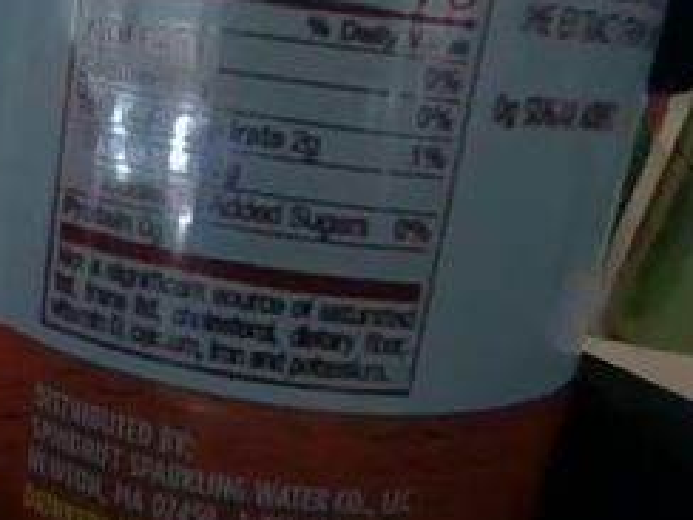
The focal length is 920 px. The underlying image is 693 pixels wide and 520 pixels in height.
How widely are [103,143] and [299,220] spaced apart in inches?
0.61

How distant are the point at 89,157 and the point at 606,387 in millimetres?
56

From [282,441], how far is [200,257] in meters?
0.015

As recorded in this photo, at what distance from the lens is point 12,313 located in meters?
0.071

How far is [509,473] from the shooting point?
82 millimetres

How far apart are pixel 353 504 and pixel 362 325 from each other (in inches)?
0.57

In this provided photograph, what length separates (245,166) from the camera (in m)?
0.065

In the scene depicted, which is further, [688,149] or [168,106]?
[688,149]

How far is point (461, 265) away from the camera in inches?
2.81

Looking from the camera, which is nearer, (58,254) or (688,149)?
(58,254)

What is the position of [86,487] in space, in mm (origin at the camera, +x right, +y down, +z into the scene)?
(-20, 18, 71)

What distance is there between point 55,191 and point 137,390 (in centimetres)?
1.6

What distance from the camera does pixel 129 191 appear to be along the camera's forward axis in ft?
0.217

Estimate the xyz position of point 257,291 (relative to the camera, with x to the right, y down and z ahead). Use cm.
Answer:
(-0.7, 0.2, 6.7)

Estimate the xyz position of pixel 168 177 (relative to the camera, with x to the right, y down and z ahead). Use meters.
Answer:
(-0.013, -0.006, 0.065)

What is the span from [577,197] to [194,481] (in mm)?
37

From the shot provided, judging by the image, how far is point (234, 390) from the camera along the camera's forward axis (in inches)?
2.70

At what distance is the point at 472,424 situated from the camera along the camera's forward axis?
0.252 feet

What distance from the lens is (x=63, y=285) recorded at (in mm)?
69

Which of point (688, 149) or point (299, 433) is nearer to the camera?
point (299, 433)

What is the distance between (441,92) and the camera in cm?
6.7
